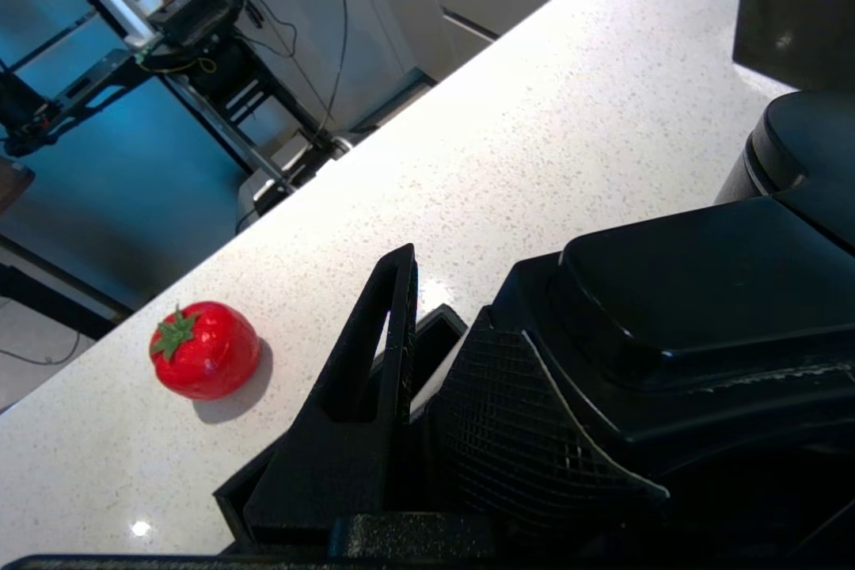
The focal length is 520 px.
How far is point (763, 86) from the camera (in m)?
0.42
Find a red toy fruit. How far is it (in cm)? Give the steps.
Position in the image: (203, 360)
Edge pixels: (167, 315), (240, 387)
Size in pixels = √((240 - 167)² + (387 - 315)²) = 103 px
Actual size ≈ 8.1 cm
Depth = focal length × actual size / size in pixels = 520 × 8.1 / 103 = 40.9 cm
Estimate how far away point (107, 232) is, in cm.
160.0
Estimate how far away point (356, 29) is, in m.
1.64
